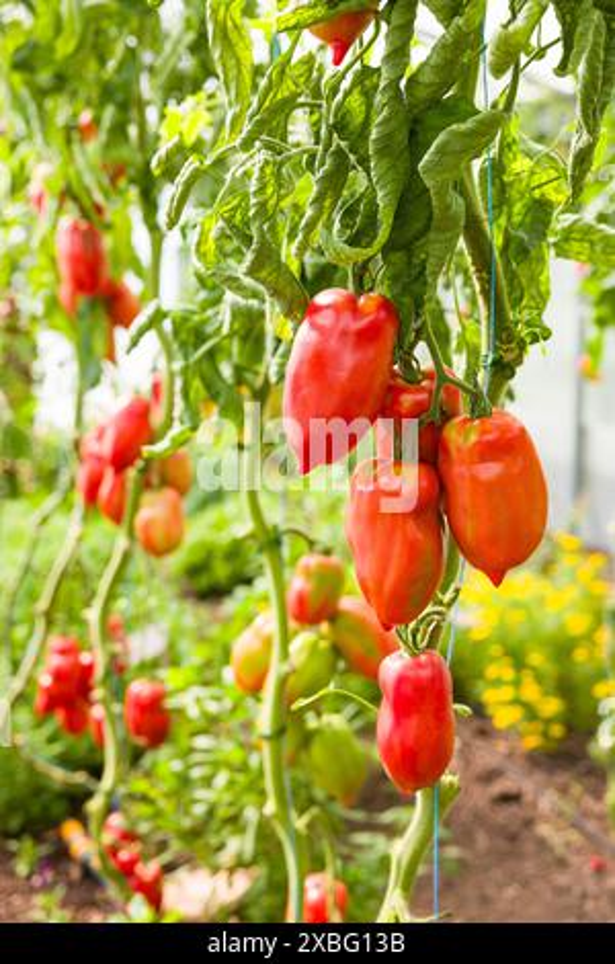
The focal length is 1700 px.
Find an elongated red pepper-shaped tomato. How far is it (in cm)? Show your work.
Location: (337, 374)
Edge pixels: (308, 470), (361, 296)
Size in pixels = √((361 - 308)² + (470 - 296)²) = 182 px
Physical size ≈ 8.6 cm
Distance from the camera = focal length × physical size / size in pixels = 1700 × 8.6 / 182 = 80.3 cm
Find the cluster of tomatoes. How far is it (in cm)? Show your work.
Location: (411, 499)
Edge pixels: (370, 294), (435, 782)
Size in pixels = √((435 - 370)² + (782 - 294)²) = 492 px
Physical size ≈ 24.1 cm
Distance from the camera = focal length × physical size / size in pixels = 1700 × 24.1 / 492 = 83.3 cm
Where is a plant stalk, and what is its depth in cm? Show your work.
Location: (273, 675)
Edge pixels: (253, 405), (294, 917)
Size in pixels = √((294 - 253)² + (917 - 405)²) = 514 px
Physical size ≈ 39.6 cm
Distance from the camera = focal length × physical size / size in pixels = 1700 × 39.6 / 514 = 131.0 cm
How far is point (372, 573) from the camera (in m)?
0.842
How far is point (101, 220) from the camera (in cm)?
164.4
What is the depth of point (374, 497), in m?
0.841
